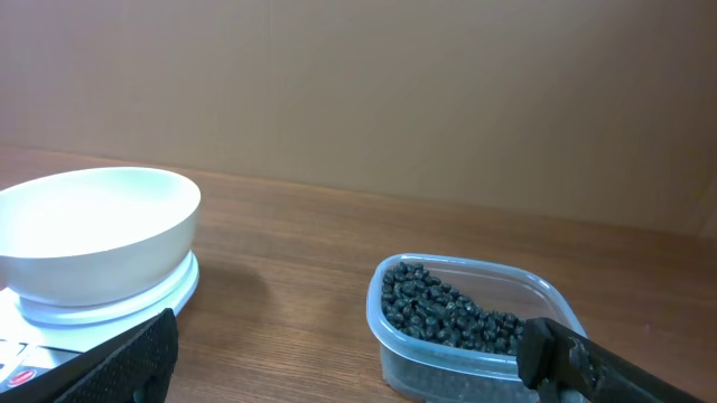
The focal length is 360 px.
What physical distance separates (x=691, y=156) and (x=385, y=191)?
480 mm

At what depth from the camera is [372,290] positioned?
28.7cm

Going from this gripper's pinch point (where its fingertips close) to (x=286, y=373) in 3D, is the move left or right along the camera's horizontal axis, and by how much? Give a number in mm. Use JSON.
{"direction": "left", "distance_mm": 56}

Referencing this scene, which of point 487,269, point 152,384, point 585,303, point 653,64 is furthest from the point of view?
point 653,64

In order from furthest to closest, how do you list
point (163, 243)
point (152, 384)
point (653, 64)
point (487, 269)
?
point (653, 64), point (487, 269), point (163, 243), point (152, 384)

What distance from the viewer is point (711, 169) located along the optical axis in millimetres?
565

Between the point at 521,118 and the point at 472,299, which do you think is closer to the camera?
the point at 472,299

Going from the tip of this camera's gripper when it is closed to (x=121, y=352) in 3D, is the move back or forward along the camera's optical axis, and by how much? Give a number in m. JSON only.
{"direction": "back", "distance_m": 0.022}

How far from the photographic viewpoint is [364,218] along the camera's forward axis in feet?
1.807

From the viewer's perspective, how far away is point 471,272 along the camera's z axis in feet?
1.085

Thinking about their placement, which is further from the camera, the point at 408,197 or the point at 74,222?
the point at 408,197

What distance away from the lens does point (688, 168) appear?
0.568 m

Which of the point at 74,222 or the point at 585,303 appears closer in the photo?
the point at 74,222

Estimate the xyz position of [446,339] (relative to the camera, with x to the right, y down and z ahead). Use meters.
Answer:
(0.067, 0.102, 0.264)

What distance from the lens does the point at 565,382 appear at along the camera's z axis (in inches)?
3.15

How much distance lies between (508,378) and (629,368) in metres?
0.193

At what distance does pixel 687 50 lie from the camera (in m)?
0.504

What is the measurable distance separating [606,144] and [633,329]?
309mm

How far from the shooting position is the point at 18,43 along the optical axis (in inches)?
23.71

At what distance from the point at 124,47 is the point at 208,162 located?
224 millimetres

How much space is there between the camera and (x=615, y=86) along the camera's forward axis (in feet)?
1.745

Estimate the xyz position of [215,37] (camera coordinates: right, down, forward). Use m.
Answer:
(-0.218, -0.256, 0.566)

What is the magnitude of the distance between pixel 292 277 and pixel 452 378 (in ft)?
0.692

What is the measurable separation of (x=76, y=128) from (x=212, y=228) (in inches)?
15.74

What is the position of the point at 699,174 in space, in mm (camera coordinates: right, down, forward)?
(546, -42, 570)

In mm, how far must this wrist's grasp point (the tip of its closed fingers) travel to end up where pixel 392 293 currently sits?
207

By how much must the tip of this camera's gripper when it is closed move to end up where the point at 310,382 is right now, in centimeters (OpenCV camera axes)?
(-3.5, 11.1, 19.5)
